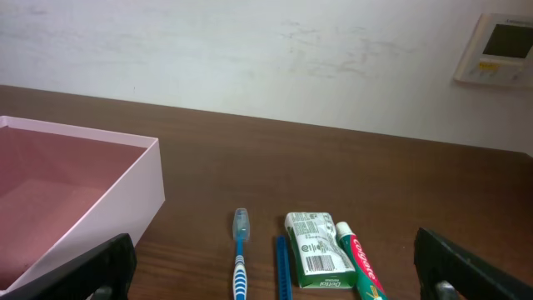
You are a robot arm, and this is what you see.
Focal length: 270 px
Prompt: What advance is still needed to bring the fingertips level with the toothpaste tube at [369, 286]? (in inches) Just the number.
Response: 4.2

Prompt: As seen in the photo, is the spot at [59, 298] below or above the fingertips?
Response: below

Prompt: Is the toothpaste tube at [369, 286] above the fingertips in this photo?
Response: no

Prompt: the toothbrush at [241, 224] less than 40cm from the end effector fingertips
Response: yes

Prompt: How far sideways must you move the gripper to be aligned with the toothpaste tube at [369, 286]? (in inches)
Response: right: 3.9

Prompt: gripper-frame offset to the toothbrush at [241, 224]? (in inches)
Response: left: 1.0, down: 5.2, forward: 6.7

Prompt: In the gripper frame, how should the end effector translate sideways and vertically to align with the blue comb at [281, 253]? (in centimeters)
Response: right: 1.8, down: 15.1

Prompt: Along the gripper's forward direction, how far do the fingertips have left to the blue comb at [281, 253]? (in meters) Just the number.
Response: 0.145

